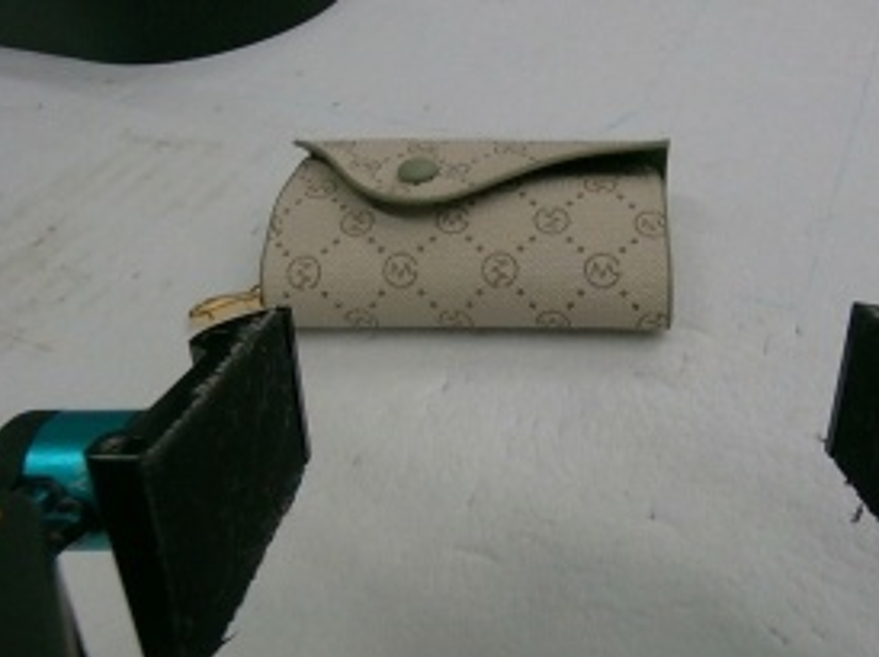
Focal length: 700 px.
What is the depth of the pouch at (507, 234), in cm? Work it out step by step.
Real size ≈ 9.9 cm
Edges: (268, 232), (669, 236)
Apparent size = √((669 − 268)² + (236 − 232)²) = 401 px
Distance = focal length × real size ÷ apparent size = 700 × 9.9 ÷ 401 = 17.3 cm
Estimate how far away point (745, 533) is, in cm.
13.5
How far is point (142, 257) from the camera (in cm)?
21.4
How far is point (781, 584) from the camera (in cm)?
12.8
